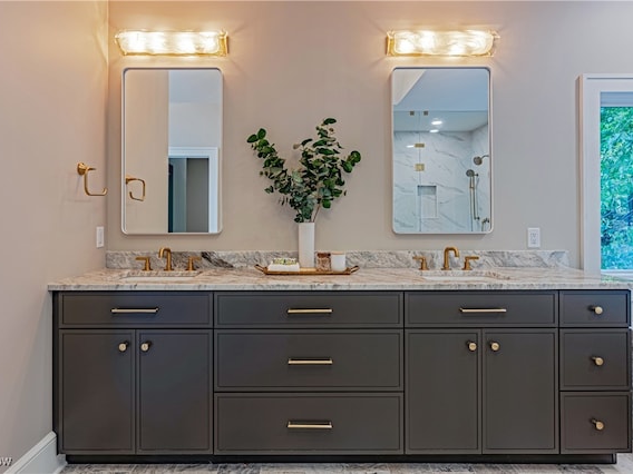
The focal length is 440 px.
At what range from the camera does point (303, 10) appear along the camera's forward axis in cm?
249

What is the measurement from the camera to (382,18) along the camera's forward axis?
250 cm

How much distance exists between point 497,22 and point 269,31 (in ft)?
4.29

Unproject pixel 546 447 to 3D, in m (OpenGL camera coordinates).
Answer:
(1.00, -0.92, -1.92)

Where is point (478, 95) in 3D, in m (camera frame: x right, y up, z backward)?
(0.92, 0.80, -2.49)

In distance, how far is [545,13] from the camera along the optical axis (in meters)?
2.52

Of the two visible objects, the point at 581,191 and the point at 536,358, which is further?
the point at 581,191

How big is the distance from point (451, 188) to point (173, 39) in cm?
177

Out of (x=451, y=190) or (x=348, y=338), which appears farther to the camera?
(x=451, y=190)

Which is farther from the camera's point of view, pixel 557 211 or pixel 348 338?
pixel 557 211

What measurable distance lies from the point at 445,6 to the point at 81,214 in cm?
228

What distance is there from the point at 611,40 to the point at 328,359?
239 centimetres

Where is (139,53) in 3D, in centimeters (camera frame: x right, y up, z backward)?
(-100, 104, -245)

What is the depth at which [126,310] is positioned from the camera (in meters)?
1.86

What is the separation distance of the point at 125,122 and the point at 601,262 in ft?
9.37

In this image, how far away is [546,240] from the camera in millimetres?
2514

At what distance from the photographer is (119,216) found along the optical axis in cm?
247

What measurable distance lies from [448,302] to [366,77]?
1.36m

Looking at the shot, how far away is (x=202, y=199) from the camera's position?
246cm

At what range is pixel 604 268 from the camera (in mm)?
2623

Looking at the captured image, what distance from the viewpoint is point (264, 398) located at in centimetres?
189
